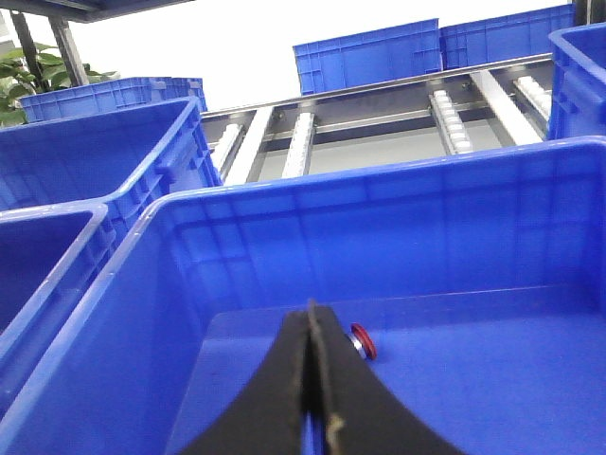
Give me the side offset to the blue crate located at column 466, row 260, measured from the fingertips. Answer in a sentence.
The sideways correction needed to align the end effector with the blue crate located at column 466, row 260 is 163 millimetres to the right.
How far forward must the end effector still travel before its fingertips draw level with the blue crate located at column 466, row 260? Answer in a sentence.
The gripper's remaining advance to be level with the blue crate located at column 466, row 260 is 333 millimetres.
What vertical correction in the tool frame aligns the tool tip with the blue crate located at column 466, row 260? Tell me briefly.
The gripper should go 137 millimetres down.
